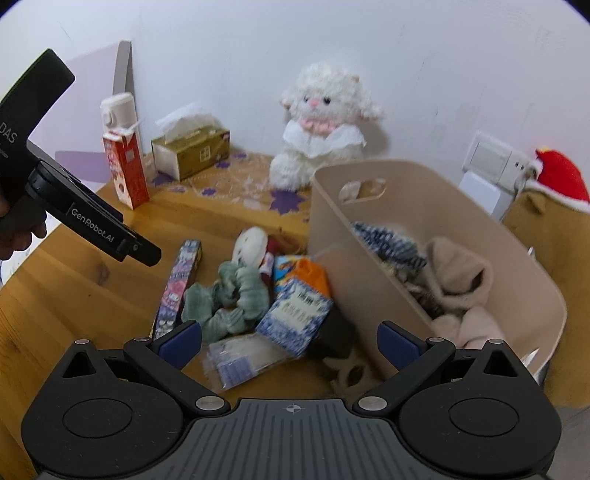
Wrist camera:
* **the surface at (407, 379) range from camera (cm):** 6.7
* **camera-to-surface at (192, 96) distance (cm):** 50.3
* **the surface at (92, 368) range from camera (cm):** 6.3
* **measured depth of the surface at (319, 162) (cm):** 42.9
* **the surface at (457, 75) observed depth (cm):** 33.8
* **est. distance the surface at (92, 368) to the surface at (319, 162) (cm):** 42.6
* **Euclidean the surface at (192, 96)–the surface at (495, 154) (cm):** 64.3
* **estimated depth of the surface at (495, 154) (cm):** 40.3
